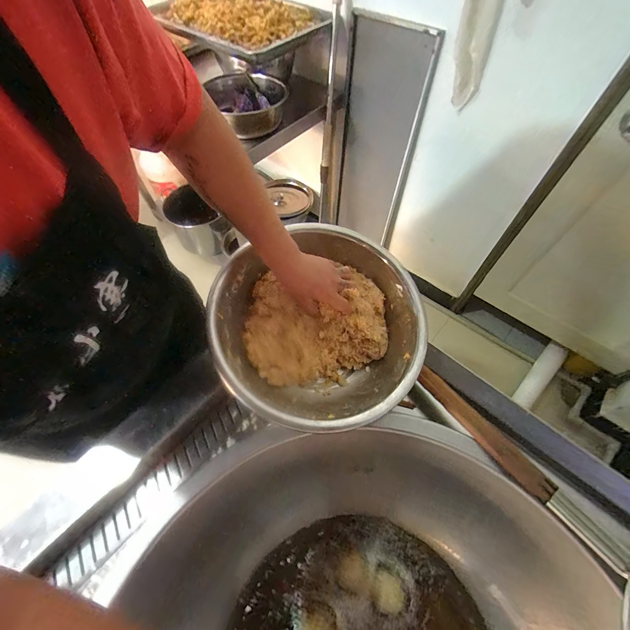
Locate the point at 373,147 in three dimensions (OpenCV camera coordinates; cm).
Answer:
(26.4, -75.1, 135.5)

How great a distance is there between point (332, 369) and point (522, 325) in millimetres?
1112

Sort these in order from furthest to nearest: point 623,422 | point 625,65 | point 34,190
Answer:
point 623,422
point 625,65
point 34,190

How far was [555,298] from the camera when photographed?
3.758ft

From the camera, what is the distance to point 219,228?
1.565m

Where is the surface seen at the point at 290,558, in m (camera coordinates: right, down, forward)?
(-0.045, 0.453, 0.563)

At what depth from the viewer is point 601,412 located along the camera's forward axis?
3.789 feet

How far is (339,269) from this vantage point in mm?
551

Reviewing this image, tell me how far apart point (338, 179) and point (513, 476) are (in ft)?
4.531

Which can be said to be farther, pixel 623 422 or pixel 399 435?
pixel 623 422

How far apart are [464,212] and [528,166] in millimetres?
301

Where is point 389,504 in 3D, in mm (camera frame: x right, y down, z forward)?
(136, 344, 547)

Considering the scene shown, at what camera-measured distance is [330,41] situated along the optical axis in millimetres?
1067

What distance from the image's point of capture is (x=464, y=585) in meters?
0.529

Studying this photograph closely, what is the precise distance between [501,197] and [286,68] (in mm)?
894

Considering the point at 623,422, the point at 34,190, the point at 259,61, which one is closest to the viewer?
the point at 34,190

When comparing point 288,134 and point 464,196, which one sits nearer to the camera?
point 464,196

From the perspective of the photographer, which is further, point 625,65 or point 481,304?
point 481,304

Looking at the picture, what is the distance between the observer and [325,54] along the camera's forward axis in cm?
111.7

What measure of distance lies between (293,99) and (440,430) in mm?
1455

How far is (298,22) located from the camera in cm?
97.1

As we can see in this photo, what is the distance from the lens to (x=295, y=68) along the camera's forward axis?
126.3 cm

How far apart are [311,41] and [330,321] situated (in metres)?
1.192
